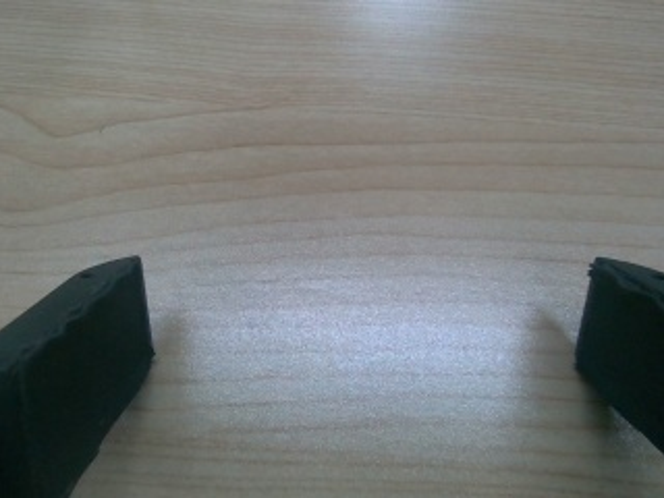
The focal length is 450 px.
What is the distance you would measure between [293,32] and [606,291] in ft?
0.391

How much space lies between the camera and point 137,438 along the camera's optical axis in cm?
9.2

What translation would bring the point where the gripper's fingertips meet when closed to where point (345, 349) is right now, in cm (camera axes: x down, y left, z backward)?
(1.6, 0.4, 1.2)

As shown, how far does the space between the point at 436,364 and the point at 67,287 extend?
0.074 m

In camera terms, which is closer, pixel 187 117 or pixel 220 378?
pixel 220 378

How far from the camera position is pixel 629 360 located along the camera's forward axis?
74 mm

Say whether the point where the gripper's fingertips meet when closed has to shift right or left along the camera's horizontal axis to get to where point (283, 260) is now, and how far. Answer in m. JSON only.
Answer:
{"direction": "left", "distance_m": 0.018}

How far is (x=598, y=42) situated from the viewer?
146 mm

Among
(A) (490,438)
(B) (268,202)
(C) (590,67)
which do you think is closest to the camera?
(A) (490,438)

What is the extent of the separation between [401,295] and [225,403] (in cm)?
4.6

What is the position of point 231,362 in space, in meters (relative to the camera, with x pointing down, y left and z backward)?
(0.025, 0.022, -0.099)

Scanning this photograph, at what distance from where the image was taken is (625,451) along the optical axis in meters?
0.093

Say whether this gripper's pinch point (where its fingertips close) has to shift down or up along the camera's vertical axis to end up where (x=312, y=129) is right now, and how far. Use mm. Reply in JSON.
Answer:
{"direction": "up", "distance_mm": 40}

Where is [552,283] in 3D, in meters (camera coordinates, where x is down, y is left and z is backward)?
(0.008, -0.053, -0.109)

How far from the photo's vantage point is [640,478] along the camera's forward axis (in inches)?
3.57

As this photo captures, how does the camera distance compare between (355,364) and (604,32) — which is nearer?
(355,364)

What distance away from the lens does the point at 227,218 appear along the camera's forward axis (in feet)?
0.376

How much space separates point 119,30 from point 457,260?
0.424 feet

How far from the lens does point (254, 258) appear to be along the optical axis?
0.110 metres

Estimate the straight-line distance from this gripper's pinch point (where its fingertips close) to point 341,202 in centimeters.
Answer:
2.0

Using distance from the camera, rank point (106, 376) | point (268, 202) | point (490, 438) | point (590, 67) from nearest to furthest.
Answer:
point (106, 376)
point (490, 438)
point (268, 202)
point (590, 67)

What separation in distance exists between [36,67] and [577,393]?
0.569 feet

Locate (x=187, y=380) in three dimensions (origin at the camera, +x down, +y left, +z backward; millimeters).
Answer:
(29, 31, -97)

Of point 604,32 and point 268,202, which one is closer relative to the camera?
point 268,202

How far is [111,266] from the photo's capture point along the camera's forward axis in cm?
7.9

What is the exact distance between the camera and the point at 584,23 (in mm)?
150
